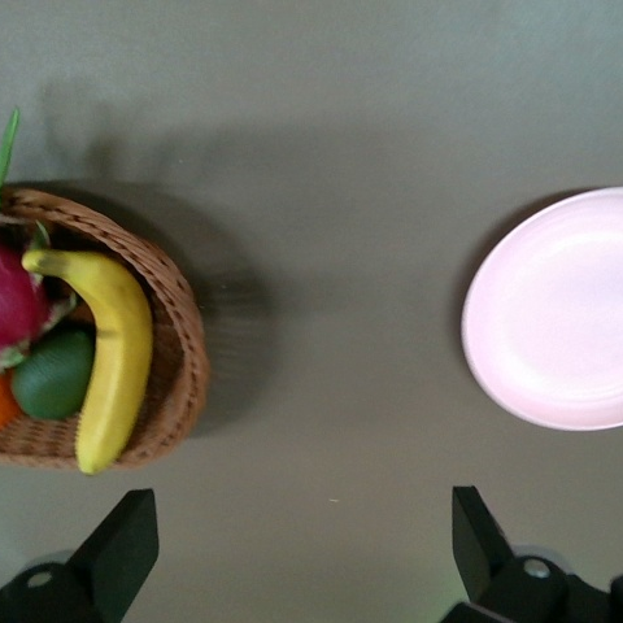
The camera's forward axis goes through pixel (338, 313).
Estimate where the banana is relative to the camera in 3D, returning x, y, z in millimetres with axes x forward, y left, z up. 363, 170, 23
